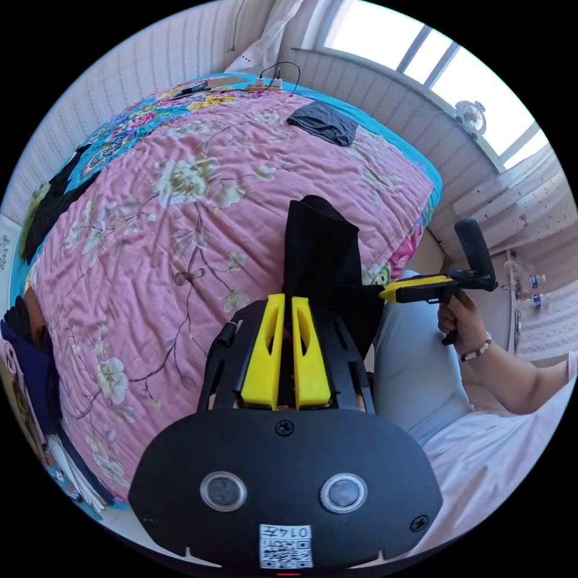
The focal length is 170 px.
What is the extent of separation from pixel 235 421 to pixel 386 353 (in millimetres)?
343

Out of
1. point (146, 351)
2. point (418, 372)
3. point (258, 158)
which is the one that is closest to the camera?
point (146, 351)

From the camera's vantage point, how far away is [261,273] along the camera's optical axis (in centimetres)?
24.8

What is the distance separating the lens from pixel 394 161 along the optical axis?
0.405 meters

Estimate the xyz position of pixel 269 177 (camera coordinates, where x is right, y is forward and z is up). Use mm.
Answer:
(-41, 284, 230)

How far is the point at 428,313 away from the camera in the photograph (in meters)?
0.275

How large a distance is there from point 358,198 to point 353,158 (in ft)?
0.569

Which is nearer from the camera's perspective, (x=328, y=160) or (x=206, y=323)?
(x=206, y=323)

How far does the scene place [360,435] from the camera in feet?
0.140

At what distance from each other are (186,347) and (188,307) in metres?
0.058

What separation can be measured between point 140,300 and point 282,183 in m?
0.323

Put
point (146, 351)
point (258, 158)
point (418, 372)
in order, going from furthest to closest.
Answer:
point (258, 158)
point (418, 372)
point (146, 351)

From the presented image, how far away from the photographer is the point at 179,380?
0.626 feet

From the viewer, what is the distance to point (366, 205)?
0.312m

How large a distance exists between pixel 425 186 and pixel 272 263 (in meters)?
0.616

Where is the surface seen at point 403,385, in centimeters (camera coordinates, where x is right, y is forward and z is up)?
(20.8, 24.6, -16.7)

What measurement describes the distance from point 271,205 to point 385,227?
0.239 meters

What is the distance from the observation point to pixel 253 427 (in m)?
0.046

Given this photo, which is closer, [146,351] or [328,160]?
[146,351]

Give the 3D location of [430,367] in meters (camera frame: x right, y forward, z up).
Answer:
(0.255, 0.229, -0.133)

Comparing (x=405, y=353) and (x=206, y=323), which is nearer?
(x=206, y=323)

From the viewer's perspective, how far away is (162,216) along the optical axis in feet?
0.796

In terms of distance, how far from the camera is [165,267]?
0.748 ft
